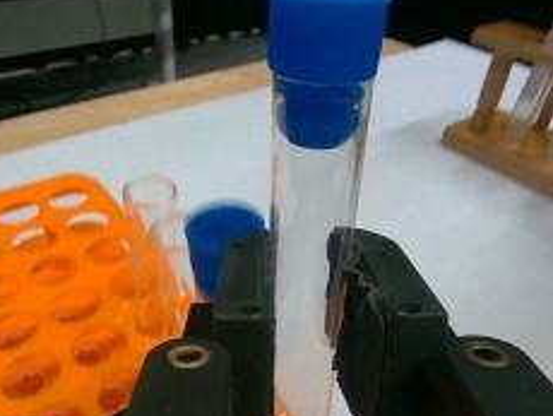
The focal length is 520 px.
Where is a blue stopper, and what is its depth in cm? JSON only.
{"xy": [219, 222], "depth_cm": 9.4}
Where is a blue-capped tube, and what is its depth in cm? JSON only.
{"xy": [330, 13], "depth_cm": 5.7}
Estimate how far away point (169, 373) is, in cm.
6.7
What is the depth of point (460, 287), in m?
0.27
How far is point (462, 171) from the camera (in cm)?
36.6
